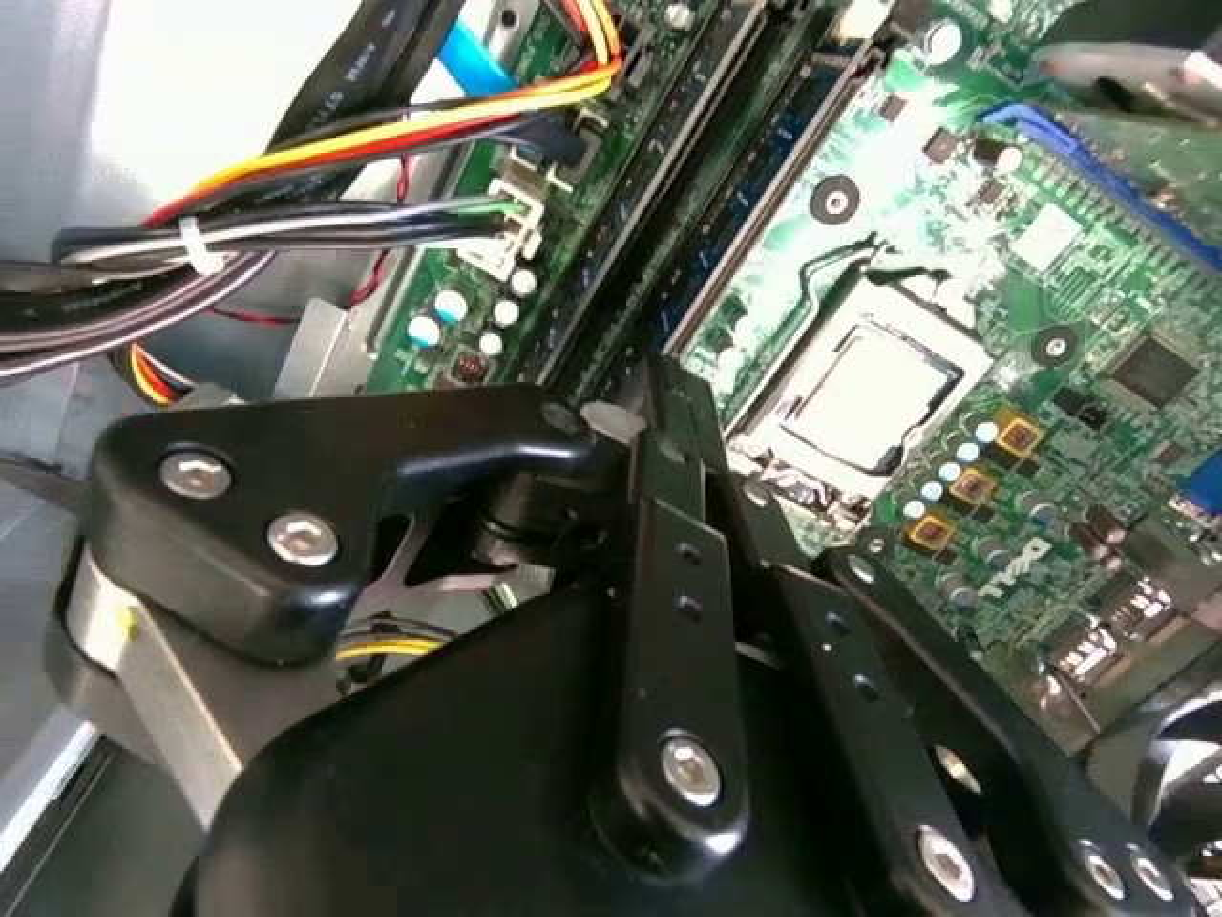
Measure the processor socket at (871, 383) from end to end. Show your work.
Real span ~ 5.4 cm
Endpoints: (806, 472), (929, 304)
Span in the image = sqrt((929 - 806)**2 + (472 - 304)**2) = 208 px
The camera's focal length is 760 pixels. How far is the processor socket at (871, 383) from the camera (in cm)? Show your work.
Depth = focal length * real span / span in the image = 760 * 5.4 / 208 = 19.7 cm
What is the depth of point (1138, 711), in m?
0.20
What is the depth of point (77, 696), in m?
0.08
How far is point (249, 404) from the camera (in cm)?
8.6
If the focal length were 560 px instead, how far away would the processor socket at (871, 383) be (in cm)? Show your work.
Depth = focal length * real span / span in the image = 560 * 5.4 / 208 = 14.5 cm
